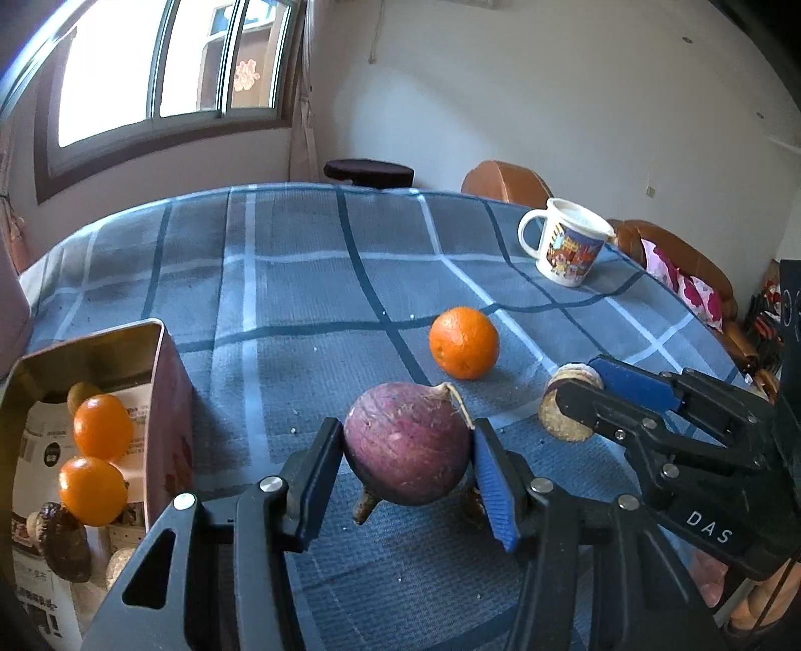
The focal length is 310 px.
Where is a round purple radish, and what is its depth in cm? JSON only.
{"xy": [407, 439], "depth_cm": 9.6}
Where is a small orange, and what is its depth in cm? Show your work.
Pixel: (463, 340)
Edges: (444, 312), (484, 373)
Size in pixels = √((484 - 444)² + (373 - 312)²) = 73 px
Physical size ≈ 4.6 cm
Depth = focal length · physical size / size in pixels = 310 · 4.6 / 73 = 19.5 cm
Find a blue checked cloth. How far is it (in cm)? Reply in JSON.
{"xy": [293, 299], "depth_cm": 23.2}
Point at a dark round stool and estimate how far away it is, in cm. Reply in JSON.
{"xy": [379, 175], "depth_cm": 177.0}
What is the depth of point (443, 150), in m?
2.030
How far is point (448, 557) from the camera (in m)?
0.115
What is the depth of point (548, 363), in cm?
22.2
